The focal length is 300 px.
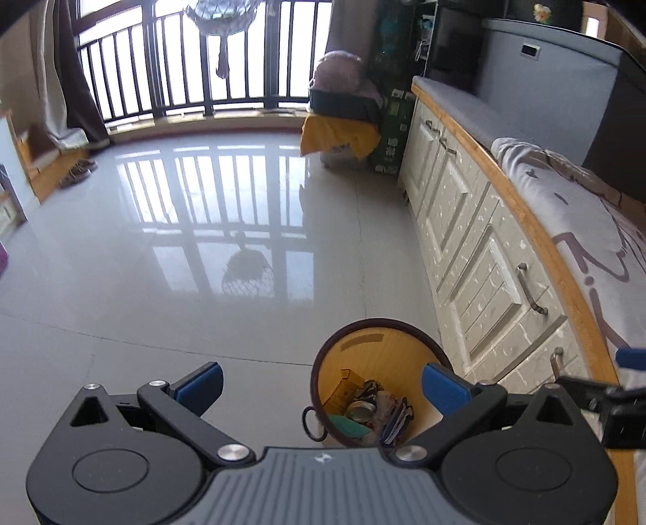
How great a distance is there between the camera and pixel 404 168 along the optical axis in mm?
1203

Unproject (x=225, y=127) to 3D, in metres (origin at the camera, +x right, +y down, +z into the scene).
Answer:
(-0.627, -1.079, 1.666)

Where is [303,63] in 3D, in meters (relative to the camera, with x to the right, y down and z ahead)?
(-0.116, -1.395, 1.427)

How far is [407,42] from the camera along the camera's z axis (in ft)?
3.541

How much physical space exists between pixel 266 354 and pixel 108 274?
0.685 metres

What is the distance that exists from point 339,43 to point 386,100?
0.512 meters

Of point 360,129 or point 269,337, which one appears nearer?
point 269,337

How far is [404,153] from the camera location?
3.885 feet

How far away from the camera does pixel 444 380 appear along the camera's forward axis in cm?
11.4

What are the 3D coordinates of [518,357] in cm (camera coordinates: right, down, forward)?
(33.3, 10.8, 42.7)

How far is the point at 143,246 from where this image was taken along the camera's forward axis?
0.981m

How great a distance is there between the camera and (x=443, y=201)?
798 mm

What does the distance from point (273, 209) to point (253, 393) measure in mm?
738

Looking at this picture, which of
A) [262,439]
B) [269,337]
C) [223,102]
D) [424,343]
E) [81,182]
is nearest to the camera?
[424,343]

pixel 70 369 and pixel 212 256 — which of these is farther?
pixel 212 256

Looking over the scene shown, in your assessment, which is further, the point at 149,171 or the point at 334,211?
the point at 149,171

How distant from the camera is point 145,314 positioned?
80.2 centimetres

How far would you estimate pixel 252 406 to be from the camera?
2.182 feet

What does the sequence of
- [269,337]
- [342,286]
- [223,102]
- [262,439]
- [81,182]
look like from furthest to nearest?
[223,102]
[81,182]
[342,286]
[269,337]
[262,439]

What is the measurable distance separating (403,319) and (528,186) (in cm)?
55.2

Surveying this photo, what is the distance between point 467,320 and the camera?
0.631 m

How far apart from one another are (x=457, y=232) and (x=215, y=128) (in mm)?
1698

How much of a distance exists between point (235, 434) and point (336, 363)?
0.982 ft
